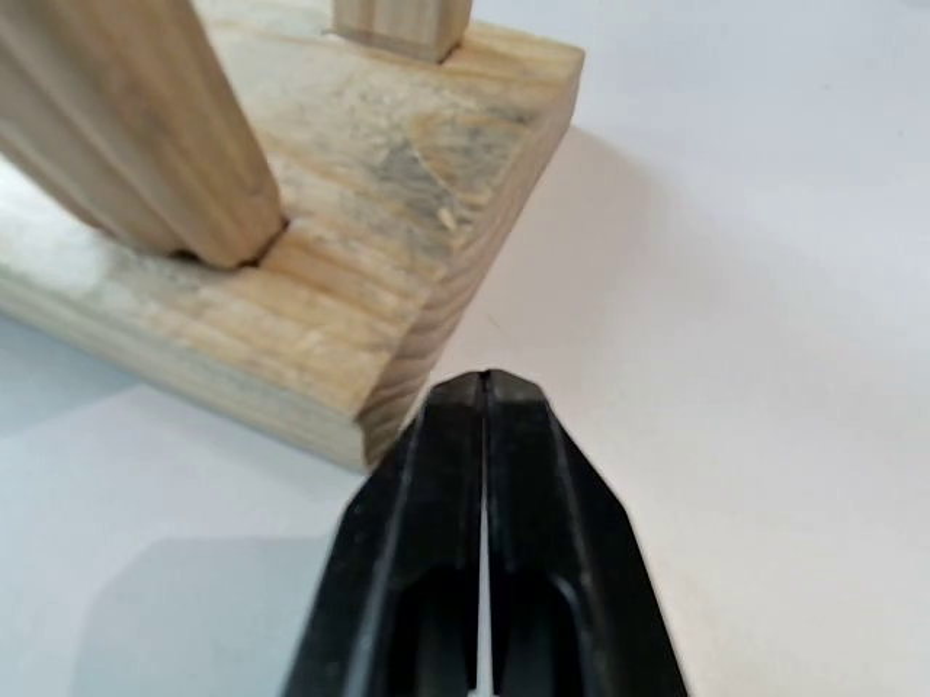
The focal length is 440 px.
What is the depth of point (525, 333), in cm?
10.7
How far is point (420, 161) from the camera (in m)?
0.101
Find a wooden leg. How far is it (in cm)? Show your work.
Location: (425, 29)
Edges: (336, 31), (464, 31)
Span in pixels = 464 - 336 = 128 px
True span ≈ 3.5 cm
Depth = focal length · true span / span in pixels = 440 · 3.5 / 128 = 12.0 cm
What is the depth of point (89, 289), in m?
0.081
